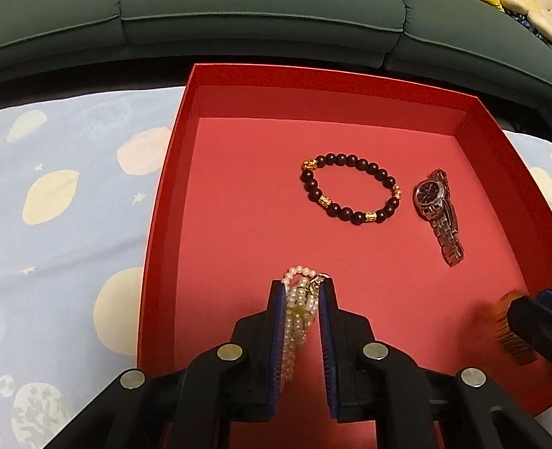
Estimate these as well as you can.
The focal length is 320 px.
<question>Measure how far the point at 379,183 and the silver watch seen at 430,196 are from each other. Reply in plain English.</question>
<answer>From the point at 379,183 to the silver watch seen at 430,196 it is 38 mm.</answer>
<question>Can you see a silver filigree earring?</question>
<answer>No</answer>
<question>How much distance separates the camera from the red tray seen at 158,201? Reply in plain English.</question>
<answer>The picture puts the red tray seen at 158,201 at a depth of 131 mm.</answer>
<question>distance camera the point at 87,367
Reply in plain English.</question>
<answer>The camera is separated from the point at 87,367 by 131 mm.</answer>
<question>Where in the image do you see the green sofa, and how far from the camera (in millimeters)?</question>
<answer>250,1, 579 mm</answer>
